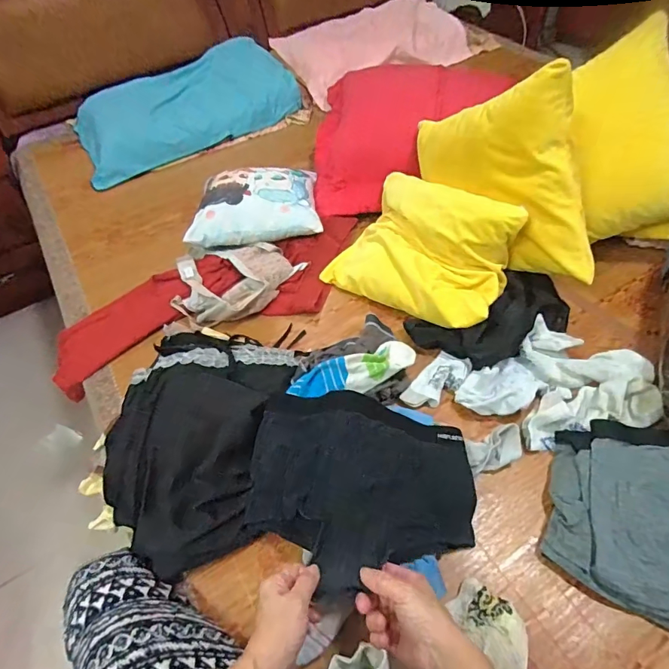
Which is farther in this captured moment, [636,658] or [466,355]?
[466,355]

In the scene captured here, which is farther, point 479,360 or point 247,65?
point 247,65

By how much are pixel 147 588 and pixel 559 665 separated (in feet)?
1.690

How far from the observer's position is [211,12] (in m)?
1.522

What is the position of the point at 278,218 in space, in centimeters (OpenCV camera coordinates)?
(-12.1, -25.0, 93.5)

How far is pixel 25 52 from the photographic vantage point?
1362mm

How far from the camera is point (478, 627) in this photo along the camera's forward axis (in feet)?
1.661

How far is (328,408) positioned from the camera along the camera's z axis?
24.89 inches

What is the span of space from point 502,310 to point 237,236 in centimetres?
56.3

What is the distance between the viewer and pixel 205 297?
889 millimetres

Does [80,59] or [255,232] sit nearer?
[255,232]

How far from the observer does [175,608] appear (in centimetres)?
54.2

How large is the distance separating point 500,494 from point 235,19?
5.732ft

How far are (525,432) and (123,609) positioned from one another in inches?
23.44

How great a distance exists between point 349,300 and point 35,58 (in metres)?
1.366

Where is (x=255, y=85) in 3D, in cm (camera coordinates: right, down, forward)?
(-25.2, -79.1, 137.5)

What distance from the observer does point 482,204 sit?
0.771m

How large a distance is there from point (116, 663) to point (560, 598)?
540 millimetres

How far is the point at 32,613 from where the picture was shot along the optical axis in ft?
3.318

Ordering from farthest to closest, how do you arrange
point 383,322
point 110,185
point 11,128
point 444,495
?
1. point 11,128
2. point 110,185
3. point 383,322
4. point 444,495

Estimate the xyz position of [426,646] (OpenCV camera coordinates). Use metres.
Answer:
(0.091, 0.307, 0.426)

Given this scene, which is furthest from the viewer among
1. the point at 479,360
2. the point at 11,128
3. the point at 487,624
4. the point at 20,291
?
the point at 20,291

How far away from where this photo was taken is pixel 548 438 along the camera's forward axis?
26.36 inches
